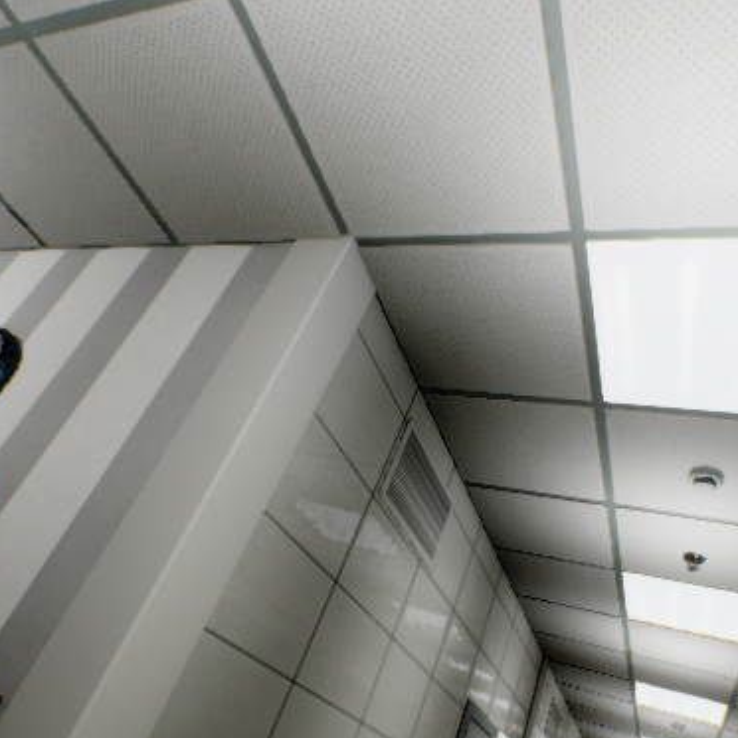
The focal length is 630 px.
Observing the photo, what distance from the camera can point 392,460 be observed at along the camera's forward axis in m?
3.33

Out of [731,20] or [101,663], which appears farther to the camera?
[101,663]

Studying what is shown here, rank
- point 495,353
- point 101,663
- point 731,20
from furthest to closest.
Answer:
point 495,353 → point 101,663 → point 731,20

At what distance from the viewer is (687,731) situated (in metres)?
7.21

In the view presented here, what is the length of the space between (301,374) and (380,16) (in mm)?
1222

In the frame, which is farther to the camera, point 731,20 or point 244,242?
point 244,242

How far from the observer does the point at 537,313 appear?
2771 mm

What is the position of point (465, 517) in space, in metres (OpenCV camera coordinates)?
(0.70, 1.07, 4.36)

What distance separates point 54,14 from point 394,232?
4.66 ft

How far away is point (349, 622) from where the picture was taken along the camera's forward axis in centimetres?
305

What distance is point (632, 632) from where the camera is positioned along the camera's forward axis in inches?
206

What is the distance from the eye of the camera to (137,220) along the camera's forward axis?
3.39 meters

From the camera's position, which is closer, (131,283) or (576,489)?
(131,283)

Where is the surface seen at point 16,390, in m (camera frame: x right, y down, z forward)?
(-1.61, 0.13, 3.10)

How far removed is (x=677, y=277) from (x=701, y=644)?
4047mm

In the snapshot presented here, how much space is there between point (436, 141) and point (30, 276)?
8.48 feet

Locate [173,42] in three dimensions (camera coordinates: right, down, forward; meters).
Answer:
(-0.67, -1.11, 2.51)

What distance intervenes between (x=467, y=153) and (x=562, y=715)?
860cm

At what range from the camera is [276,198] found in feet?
9.47

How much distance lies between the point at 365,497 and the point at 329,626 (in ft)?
2.12

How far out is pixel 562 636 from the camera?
19.7ft

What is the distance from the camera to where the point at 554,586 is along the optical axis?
507 cm

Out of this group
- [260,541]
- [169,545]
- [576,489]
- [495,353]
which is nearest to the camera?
[169,545]
